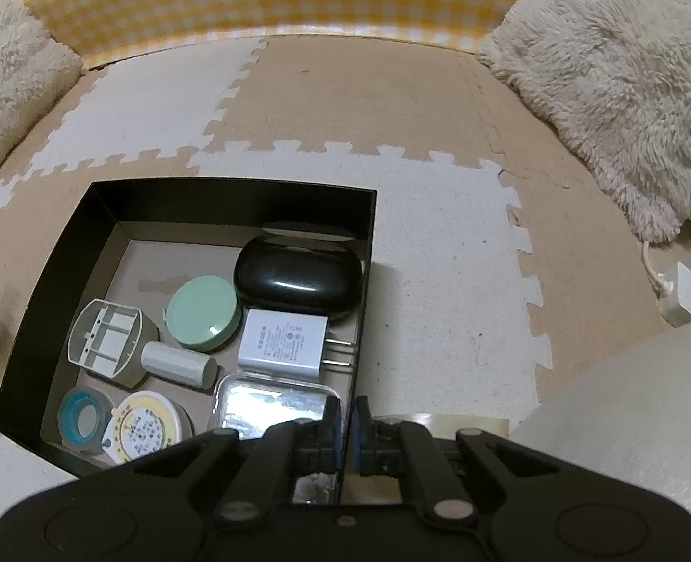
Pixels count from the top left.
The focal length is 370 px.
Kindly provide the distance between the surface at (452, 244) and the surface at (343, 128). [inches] approx 6.3 in
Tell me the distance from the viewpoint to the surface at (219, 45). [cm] I'd estimate 45.6 cm.
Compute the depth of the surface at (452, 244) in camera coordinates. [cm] I'd say 26.3 cm.
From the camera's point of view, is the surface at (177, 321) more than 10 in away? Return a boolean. false
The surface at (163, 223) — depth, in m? 0.240 m.
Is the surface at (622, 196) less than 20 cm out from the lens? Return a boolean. false
